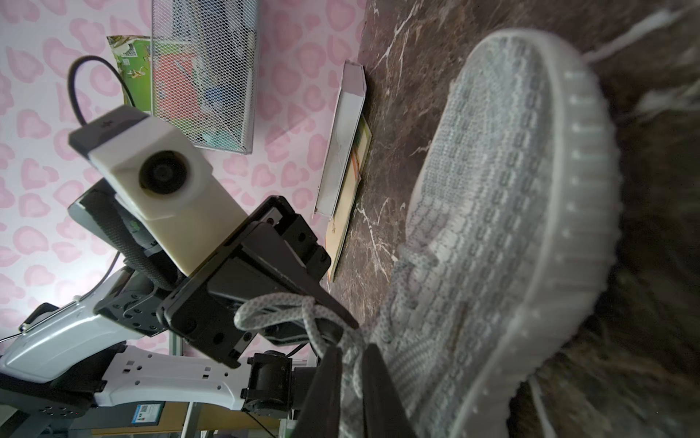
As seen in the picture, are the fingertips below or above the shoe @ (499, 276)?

below

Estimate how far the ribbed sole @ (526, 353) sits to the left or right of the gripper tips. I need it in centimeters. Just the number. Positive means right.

6.2

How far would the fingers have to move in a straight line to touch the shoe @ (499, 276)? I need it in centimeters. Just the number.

6.2

